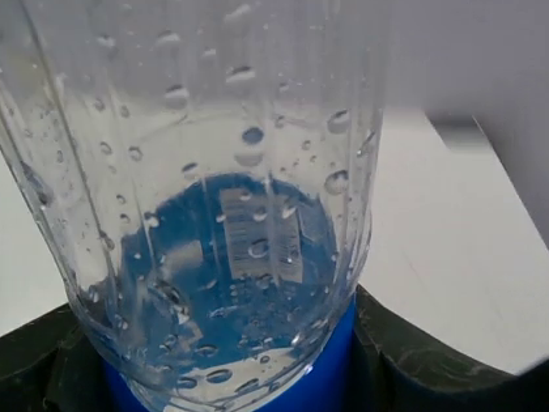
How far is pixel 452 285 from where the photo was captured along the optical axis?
657 millimetres

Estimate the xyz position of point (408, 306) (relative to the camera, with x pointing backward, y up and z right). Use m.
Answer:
(-0.605, -0.118, 0.157)

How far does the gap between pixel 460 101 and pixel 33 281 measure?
56.6cm

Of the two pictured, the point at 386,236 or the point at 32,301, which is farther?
the point at 386,236

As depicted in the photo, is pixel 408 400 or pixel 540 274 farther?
pixel 540 274

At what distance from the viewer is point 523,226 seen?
790 millimetres

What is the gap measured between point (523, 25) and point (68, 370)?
641mm

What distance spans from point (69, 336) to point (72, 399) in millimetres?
11

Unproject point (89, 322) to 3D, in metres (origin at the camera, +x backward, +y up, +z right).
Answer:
(-0.097, -0.022, -0.036)

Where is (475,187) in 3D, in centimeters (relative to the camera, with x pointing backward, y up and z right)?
(-78.6, 2.7, 30.2)

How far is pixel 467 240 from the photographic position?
0.715m

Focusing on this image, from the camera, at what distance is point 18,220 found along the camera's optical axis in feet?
1.481

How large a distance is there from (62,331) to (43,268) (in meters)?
0.388

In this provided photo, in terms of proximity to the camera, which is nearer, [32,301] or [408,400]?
[408,400]

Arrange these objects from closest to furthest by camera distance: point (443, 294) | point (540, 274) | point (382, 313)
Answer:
point (382, 313) → point (443, 294) → point (540, 274)

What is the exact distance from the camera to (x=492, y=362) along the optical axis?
2.029ft

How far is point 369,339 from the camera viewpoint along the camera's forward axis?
91 millimetres

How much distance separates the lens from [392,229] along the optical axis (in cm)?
66.1

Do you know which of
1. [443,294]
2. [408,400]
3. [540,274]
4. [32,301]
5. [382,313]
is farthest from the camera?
[540,274]

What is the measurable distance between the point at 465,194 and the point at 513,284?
0.144m

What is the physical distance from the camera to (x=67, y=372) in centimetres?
8.4

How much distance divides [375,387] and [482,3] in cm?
55.7

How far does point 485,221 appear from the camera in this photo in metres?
0.755
